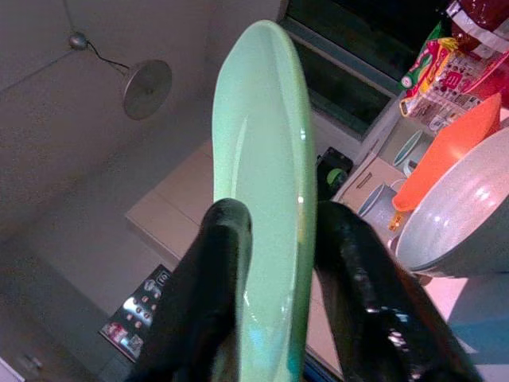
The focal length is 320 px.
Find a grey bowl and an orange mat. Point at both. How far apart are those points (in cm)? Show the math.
Grey bowl: pixel (461, 216), depth ≈ 29.9 cm
Orange mat: pixel (446, 147), depth ≈ 46.0 cm
Offset in the image plane ≈ 11.8 cm
Depth offset = 46.0 - 29.9 = 16.1 cm
Distance = √(offset in the image plane² + depth offset²) = √(11.8² + 16.1²) = 20.0 cm
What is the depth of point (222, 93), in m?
0.202
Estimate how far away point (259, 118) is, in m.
0.169
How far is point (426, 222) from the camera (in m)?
0.312
